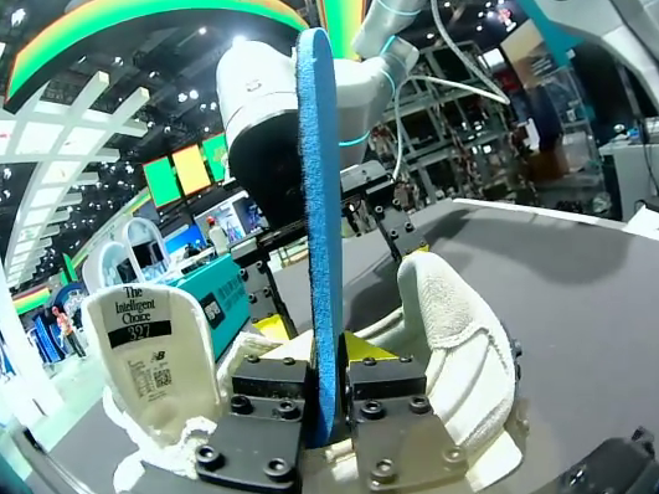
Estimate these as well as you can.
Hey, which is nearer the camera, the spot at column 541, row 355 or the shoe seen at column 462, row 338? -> shoe seen at column 462, row 338
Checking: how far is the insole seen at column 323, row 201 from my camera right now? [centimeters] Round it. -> 8
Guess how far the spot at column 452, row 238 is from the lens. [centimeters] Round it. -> 47
